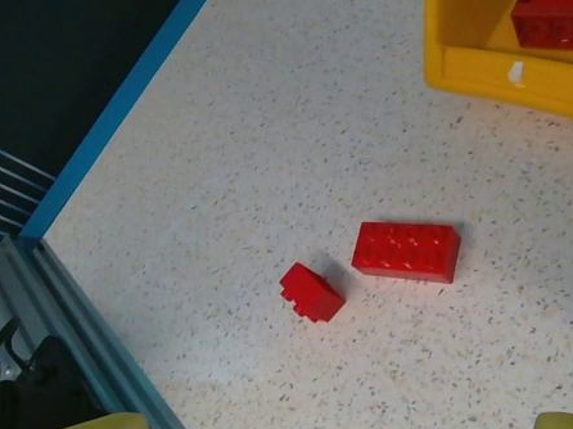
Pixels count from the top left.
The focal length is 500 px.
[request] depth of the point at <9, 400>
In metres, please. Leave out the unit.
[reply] 0.387
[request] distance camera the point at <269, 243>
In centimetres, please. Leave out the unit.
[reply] 40.2
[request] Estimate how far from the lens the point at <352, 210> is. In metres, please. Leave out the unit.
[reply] 0.368
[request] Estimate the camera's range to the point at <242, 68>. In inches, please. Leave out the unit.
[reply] 20.6
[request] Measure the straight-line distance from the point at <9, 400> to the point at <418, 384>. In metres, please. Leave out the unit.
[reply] 0.306
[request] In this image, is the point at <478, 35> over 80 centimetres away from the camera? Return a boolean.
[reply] False
